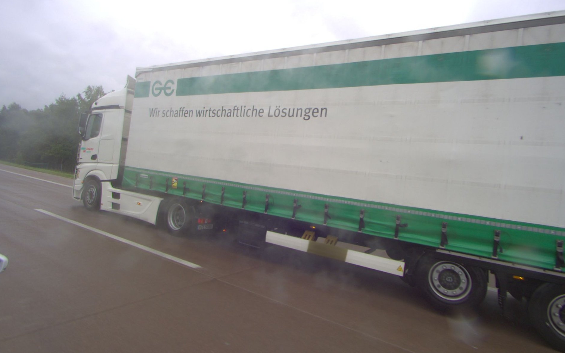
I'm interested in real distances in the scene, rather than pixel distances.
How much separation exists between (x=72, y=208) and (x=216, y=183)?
527 centimetres

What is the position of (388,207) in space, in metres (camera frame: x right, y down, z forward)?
(1.68, 0.47, 4.63)

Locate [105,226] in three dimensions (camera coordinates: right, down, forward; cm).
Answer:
(-415, 113, 690)

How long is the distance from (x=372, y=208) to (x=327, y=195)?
905mm

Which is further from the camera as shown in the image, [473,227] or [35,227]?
[35,227]

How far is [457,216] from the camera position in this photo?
4.07 m

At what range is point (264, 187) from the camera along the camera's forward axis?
5787mm

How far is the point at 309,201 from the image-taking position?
5.28 meters

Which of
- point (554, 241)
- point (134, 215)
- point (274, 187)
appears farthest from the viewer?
point (134, 215)

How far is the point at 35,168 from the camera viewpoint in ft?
91.0

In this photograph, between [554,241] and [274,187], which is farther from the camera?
[274,187]

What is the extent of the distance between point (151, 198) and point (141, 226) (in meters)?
0.75

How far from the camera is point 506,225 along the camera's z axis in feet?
12.2

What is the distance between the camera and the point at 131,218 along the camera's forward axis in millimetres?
7564

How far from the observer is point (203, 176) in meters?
6.39

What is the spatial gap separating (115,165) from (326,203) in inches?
244

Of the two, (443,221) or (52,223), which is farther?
(52,223)

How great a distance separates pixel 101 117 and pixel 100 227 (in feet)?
11.0

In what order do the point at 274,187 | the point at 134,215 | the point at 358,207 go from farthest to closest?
the point at 134,215 > the point at 274,187 > the point at 358,207

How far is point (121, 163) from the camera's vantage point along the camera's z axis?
8.05 metres

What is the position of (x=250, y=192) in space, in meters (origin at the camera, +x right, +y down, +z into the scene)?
(-0.63, 0.30, 5.74)

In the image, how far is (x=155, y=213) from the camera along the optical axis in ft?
23.4

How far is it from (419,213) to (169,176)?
17.9 feet
